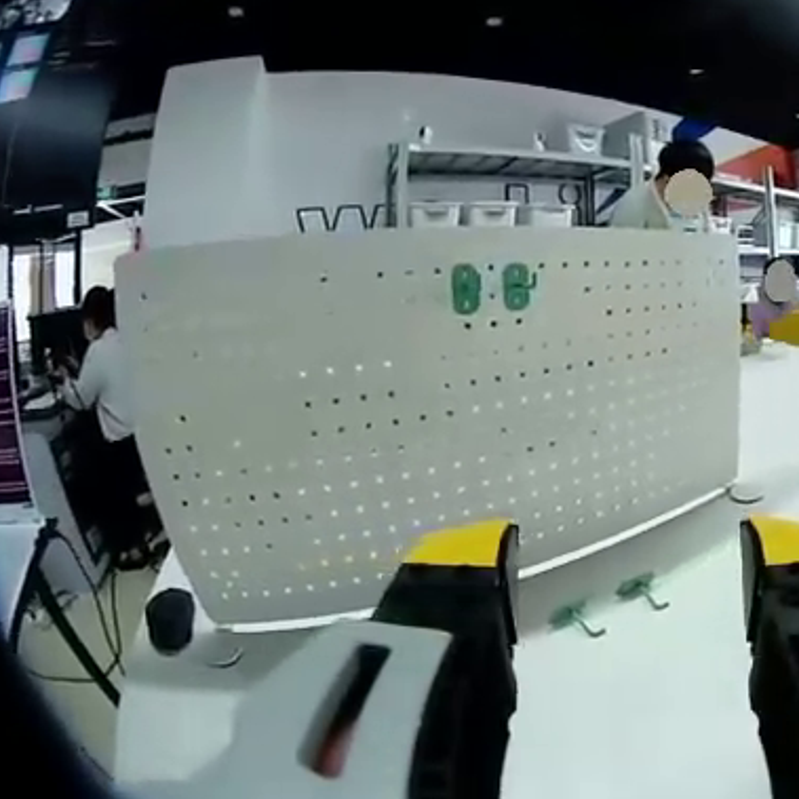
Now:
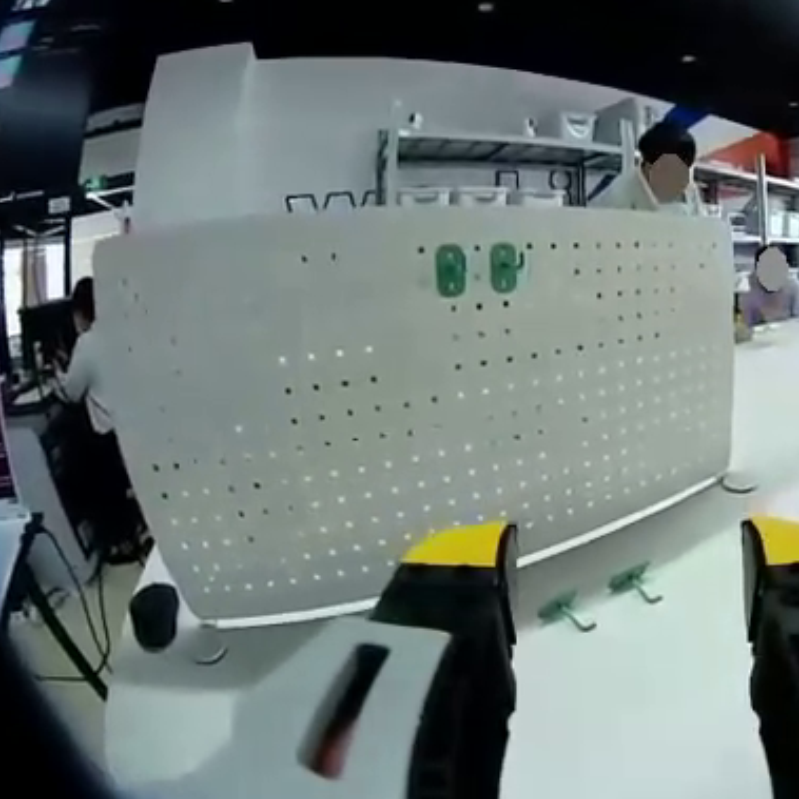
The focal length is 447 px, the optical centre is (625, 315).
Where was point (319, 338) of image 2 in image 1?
[337, 353]
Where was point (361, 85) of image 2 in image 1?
[371, 99]
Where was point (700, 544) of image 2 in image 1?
[707, 553]
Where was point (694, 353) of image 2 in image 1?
[701, 367]
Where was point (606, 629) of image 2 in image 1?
[614, 635]
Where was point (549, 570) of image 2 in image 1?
[559, 578]
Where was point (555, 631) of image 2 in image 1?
[564, 636]
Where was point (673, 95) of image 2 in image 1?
[680, 108]
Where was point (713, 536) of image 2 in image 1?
[720, 545]
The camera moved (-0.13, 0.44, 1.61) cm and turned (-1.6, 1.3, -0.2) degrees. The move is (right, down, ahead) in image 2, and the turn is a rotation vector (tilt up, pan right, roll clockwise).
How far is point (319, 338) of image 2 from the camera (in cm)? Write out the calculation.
Match in image 1: (337, 353)
Lens distortion: too large to triangulate
Depth by eye: about 29.3 cm
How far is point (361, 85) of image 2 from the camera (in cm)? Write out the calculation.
Match in image 1: (371, 99)
Lens distortion: too large to triangulate
Depth by eye: about 224.0 cm
